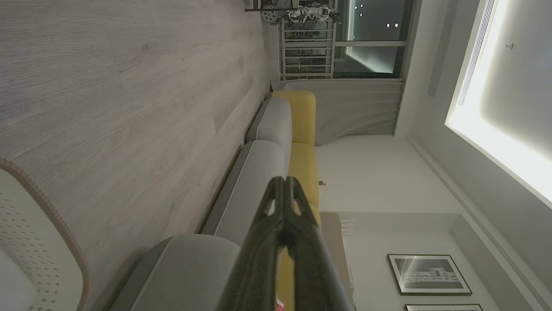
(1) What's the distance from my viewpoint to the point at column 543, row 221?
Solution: 188.4 centimetres
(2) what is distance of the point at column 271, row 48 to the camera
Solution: 365.2 centimetres
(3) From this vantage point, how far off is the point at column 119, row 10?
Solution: 65.7 centimetres
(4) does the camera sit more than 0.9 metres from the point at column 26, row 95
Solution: No
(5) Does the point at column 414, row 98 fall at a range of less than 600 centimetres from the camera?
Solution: Yes
